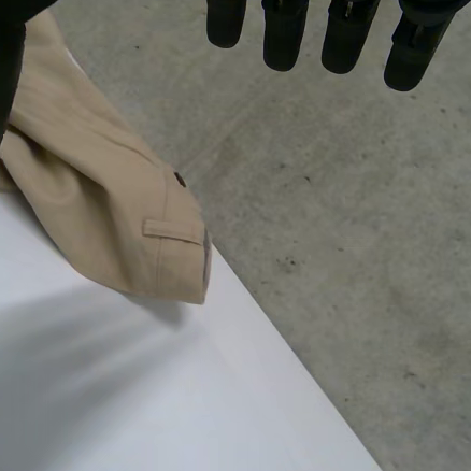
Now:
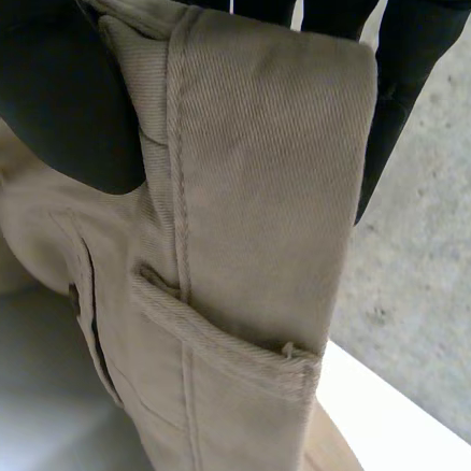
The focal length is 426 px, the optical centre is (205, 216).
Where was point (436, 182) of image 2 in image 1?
[381, 150]
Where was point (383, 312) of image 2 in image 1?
[293, 262]
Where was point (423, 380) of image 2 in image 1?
[308, 333]
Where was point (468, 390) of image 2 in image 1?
[344, 352]
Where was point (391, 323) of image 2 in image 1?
[297, 274]
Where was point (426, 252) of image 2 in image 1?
[350, 215]
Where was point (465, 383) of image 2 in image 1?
[344, 345]
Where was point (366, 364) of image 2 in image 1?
[262, 306]
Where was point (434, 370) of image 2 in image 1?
[321, 327]
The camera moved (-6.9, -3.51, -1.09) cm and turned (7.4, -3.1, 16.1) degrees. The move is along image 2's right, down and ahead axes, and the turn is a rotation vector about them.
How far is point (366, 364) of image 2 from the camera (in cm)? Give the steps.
Match in image 1: (262, 306)
Lens distortion: small
Corrected for the turn = (262, 306) rotated by (-7.4, 3.1, -16.1) degrees = (319, 342)
Parallax in x = 319 - 366 = -47 px
Pixels from centre = 319 - 205 = 114 px
Depth = (focal length * move right - pixels from centre * move ahead) / parallax = (426 * (-6.9) - 114 * (-1.09)) / (-47) = (-2939.4 - (-124.26)) / (-47) = -2815.14 / (-47) = 59.9 cm
